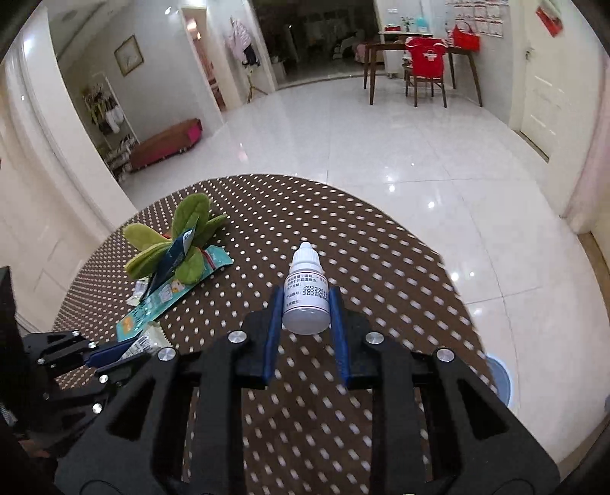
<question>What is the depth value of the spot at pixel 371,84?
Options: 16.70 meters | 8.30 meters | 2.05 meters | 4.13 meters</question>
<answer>2.05 meters</answer>
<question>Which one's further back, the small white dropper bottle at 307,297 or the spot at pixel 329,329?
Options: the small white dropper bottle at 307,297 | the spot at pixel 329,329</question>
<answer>the spot at pixel 329,329</answer>
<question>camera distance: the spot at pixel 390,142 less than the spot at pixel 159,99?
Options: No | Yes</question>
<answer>Yes</answer>
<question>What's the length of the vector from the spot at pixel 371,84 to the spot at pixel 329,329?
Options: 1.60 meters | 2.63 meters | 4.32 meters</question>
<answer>2.63 meters</answer>
